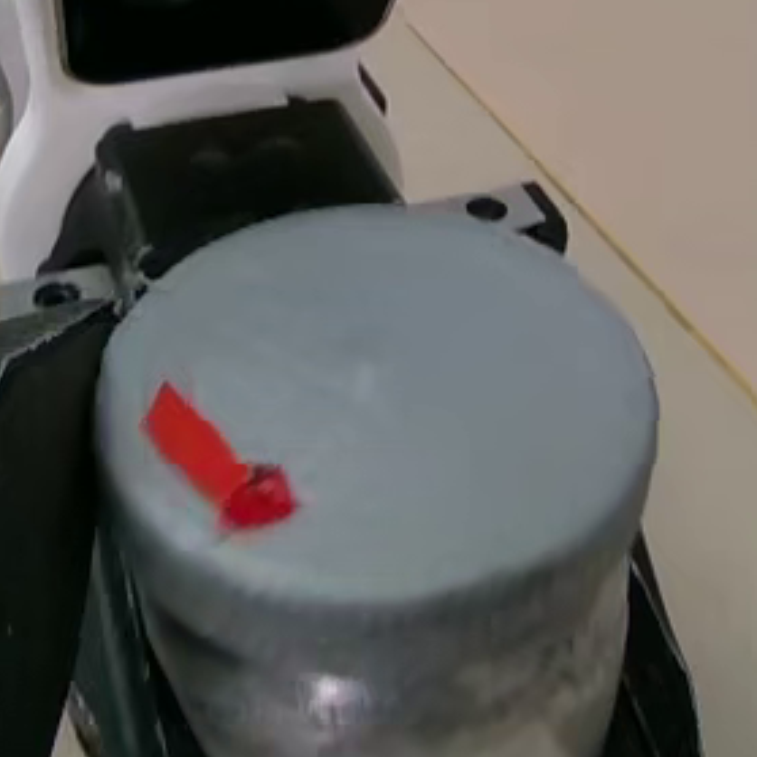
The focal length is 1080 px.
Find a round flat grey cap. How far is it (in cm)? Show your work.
Pixel: (378, 397)
Opposite edges: (98, 446), (635, 537)
Size in pixels = sqrt((635 - 98)**2 + (537 - 446)**2) = 545 px
Physical size ~ 4.2 cm
Depth = focal length * physical size / size in pixels = 1080 * 4.2 / 545 = 8.3 cm
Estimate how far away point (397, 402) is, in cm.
8.5
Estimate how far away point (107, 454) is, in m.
0.08
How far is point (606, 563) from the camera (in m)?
0.08
